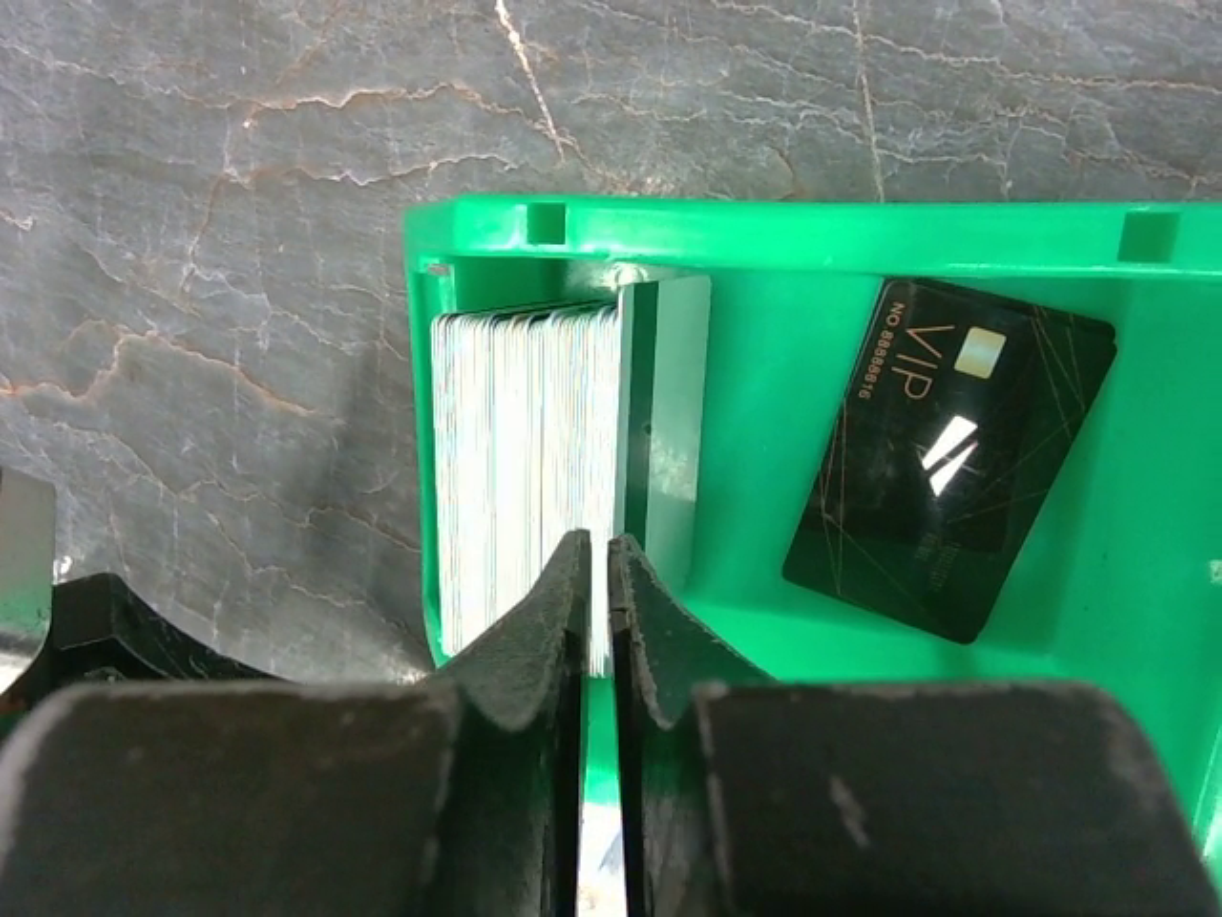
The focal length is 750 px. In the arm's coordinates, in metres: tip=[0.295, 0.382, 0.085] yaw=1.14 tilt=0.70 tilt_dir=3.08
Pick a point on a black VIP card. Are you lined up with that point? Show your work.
Black VIP card: pixel (974, 386)
Going straight down, the gripper lands at: (625, 517)
Gap right in the image ≈ 0.077 m
Gap up in the image ≈ 0.027 m
Image right, in the arm's axes = (cos(yaw), sin(yaw)) = (cos(1.14), sin(1.14)) = (0.418, 0.909)
Image up, in the arm's axes = (-sin(yaw), cos(yaw)) = (-0.909, 0.418)
Move = gap right * image right + gap up * image up = 0.077 * (0.418, 0.909) + 0.027 * (-0.909, 0.418) = (0.008, 0.081) m
New position = tip + move = (0.295, 0.382) + (0.008, 0.081) = (0.303, 0.463) m
Distance to move = sqrt(0.008^2 + 0.081^2) = 0.081 m
Lined up (within 0.02 m)? 0.081 >= 0.02, so no
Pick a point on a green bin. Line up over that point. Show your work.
Green bin: pixel (1110, 602)
Going straight down, the gripper lands at: (625, 517)
Gap right in the image ≈ 0.109 m
Gap up in the image ≈ -0.020 m
Image right, in the arm's axes = (cos(yaw), sin(yaw)) = (cos(1.14), sin(1.14)) = (0.418, 0.909)
Image up, in the arm's axes = (-sin(yaw), cos(yaw)) = (-0.909, 0.418)
Move = gap right * image right + gap up * image up = 0.109 * (0.418, 0.909) + (-0.020) * (-0.909, 0.418) = (0.064, 0.091) m
New position = tip + move = (0.295, 0.382) + (0.064, 0.091) = (0.359, 0.473) m
Distance to move = sqrt(0.064^2 + 0.091^2) = 0.111 m
Lined up already (within 0.02 m)? 0.111 >= 0.02, so no
